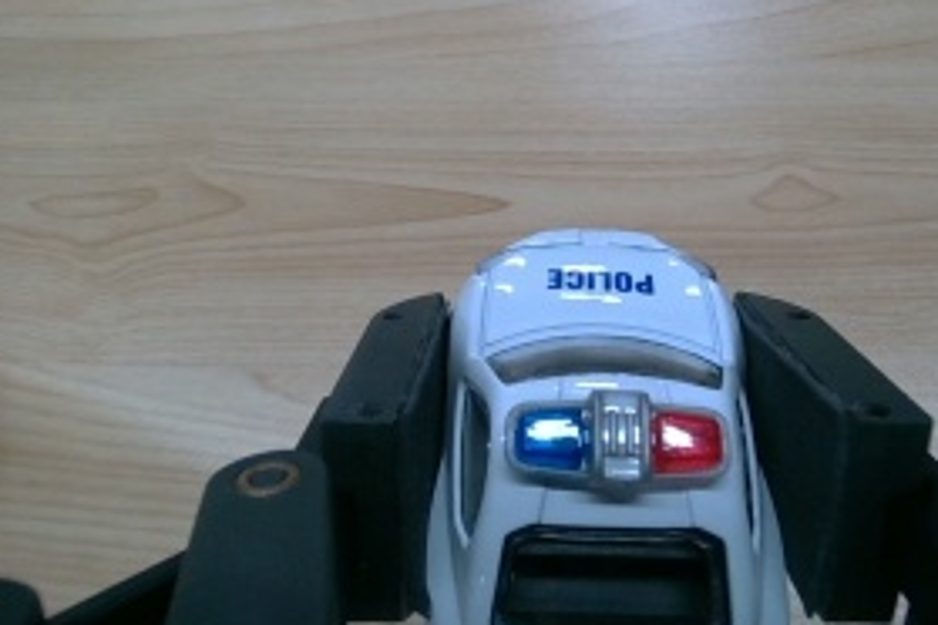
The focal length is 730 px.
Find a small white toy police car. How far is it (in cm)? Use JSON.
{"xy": [610, 566], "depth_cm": 7.3}
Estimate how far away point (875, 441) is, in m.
0.070
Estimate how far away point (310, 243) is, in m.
0.190
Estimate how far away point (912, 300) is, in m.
0.171
